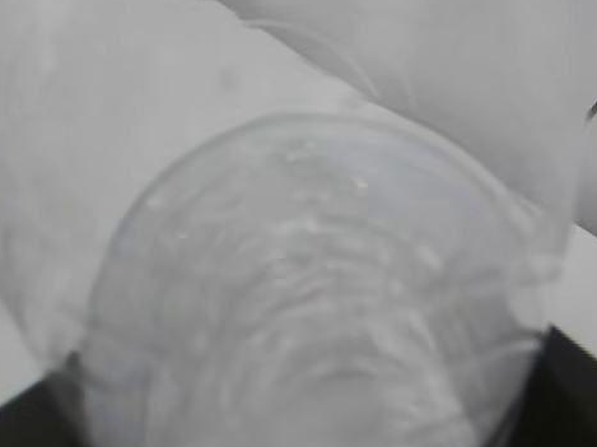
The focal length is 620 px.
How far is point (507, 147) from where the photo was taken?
329 millimetres

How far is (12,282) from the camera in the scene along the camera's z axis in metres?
0.27

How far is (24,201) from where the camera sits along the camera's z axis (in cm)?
28.9

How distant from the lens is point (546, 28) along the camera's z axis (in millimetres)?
285

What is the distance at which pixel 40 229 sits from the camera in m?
0.28

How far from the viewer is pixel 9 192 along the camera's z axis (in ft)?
0.95

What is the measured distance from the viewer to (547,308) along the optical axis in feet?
0.98

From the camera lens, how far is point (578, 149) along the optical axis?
0.32m
